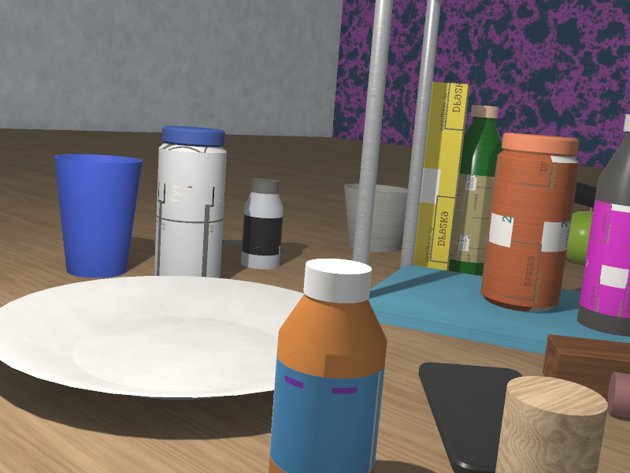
Operator: Next, the distance between the plate at 150,335 and the box at 441,174. In m, please.
Robot: ~0.387 metres
Operator: So which is further, the plate at 150,335 or the box at 441,174?
Robot: the box
Operator: What's the front-to-back distance from the spot at 572,416 to the jar at 190,202, relative to the camera, in m?
Robot: ~0.343 metres
